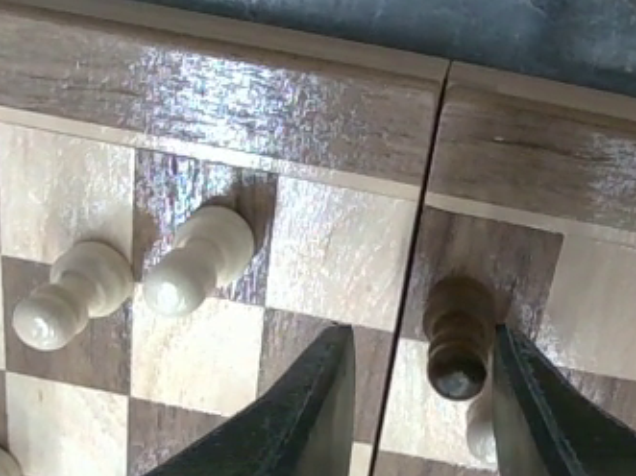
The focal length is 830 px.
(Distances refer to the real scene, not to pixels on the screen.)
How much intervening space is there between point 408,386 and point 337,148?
0.057 meters

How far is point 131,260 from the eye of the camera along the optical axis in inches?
7.29

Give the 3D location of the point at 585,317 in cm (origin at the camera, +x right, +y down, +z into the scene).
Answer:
(5.6, 1.7, 16.8)

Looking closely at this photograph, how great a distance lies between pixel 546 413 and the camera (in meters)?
0.097

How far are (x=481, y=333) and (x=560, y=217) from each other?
28 millimetres

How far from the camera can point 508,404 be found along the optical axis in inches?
4.50

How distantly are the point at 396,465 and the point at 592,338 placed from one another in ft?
0.183

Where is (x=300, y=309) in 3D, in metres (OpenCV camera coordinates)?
(-0.003, 0.016, 0.181)

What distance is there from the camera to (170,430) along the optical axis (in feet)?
0.663

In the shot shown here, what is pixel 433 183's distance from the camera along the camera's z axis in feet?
0.537

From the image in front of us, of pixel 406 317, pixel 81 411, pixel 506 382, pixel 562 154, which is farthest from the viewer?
pixel 81 411

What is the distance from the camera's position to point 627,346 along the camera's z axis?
169mm

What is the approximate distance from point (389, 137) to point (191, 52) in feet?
0.135

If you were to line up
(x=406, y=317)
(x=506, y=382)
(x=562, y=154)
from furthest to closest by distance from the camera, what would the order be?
(x=406, y=317), (x=562, y=154), (x=506, y=382)

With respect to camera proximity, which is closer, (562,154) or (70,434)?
(562,154)

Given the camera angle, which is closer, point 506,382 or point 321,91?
point 506,382

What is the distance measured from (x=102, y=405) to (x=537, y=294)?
10.5cm

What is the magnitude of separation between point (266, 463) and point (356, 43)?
113 mm

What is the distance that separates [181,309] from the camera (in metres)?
0.156

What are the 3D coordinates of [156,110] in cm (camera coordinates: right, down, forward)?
(-3.1, -2.5, 17.0)

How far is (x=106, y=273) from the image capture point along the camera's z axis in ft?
0.590

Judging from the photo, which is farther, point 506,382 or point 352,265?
point 352,265

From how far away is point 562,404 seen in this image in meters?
0.100
